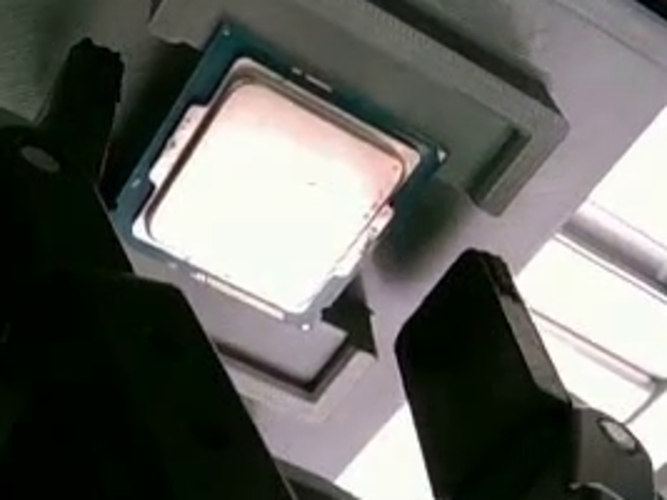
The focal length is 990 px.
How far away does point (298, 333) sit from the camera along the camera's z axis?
0.16m

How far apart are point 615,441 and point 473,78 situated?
0.166ft

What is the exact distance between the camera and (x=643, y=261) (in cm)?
18.1

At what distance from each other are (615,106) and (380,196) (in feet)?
0.13

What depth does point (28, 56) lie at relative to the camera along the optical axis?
141mm

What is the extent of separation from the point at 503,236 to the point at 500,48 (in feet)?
0.10

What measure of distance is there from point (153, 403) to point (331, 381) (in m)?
0.09

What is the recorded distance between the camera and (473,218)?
162 mm

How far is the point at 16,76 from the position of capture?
0.14 metres

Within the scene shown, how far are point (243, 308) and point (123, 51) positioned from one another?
0.145ft

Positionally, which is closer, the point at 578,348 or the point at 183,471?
the point at 183,471

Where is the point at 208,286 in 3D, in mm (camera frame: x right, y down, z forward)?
(-20, 6, 154)

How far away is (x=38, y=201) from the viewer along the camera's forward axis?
0.335 ft

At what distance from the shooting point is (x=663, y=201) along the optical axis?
0.17 meters

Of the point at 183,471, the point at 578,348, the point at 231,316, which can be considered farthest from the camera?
the point at 578,348

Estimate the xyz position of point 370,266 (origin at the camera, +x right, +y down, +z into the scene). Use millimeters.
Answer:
(6, 3, 164)

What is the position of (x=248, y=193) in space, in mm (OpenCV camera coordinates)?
(-12, -8, 141)

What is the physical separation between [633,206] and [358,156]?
0.189 feet

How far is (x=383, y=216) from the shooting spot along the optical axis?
14.6 cm

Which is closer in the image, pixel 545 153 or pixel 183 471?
pixel 183 471

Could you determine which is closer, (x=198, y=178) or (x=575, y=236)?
(x=198, y=178)

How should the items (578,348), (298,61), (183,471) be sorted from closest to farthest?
1. (183,471)
2. (298,61)
3. (578,348)

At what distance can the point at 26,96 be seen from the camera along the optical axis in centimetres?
14.4
